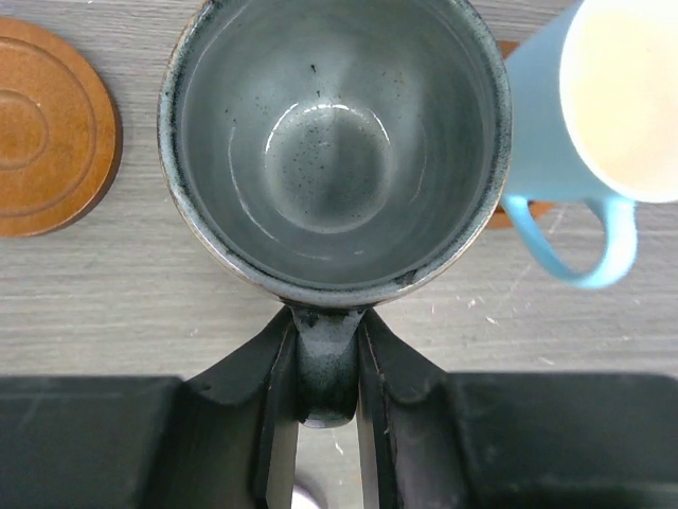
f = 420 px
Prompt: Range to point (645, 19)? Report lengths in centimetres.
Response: Roughly 14.4 cm from the viewpoint.

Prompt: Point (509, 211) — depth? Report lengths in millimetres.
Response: The depth is 224 mm.

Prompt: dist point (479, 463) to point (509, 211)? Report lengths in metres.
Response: Best guess: 0.213 m.

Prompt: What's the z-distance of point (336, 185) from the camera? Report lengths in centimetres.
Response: 12.9 cm from the camera.

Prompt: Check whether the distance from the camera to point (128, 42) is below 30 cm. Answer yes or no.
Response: Yes.

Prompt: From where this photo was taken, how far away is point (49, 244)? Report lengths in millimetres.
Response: That's 224 mm.

